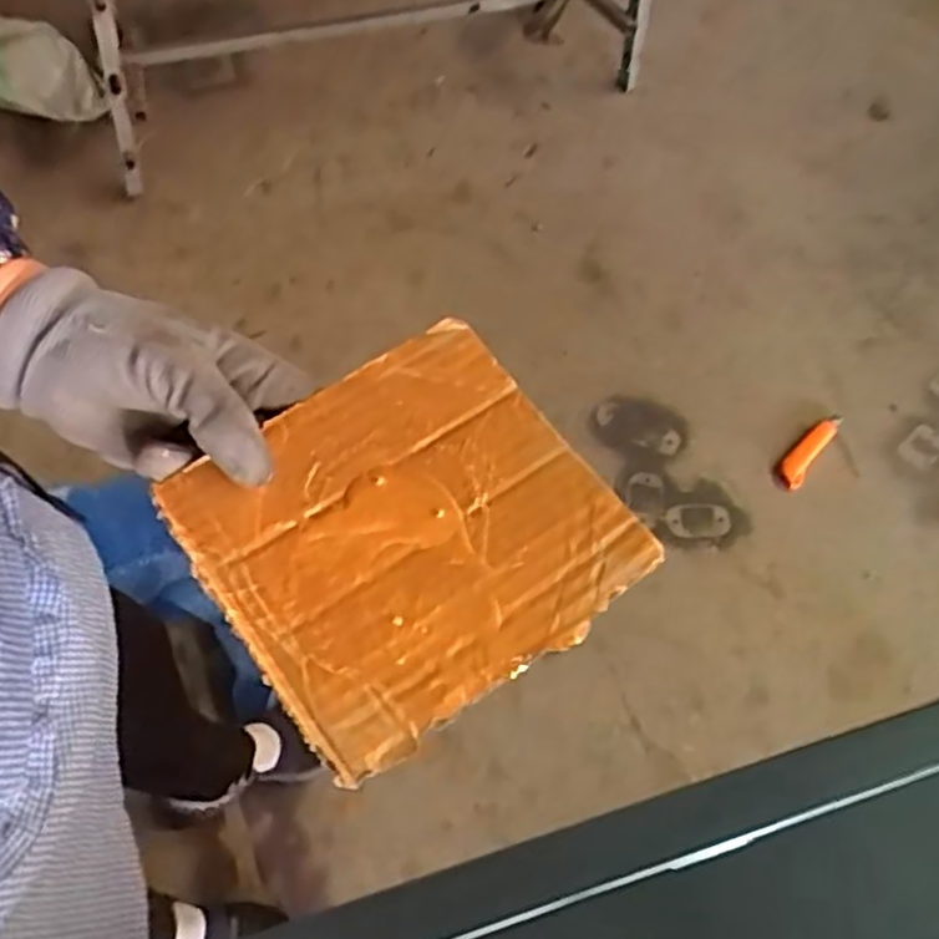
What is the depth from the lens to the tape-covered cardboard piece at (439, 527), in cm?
36.3
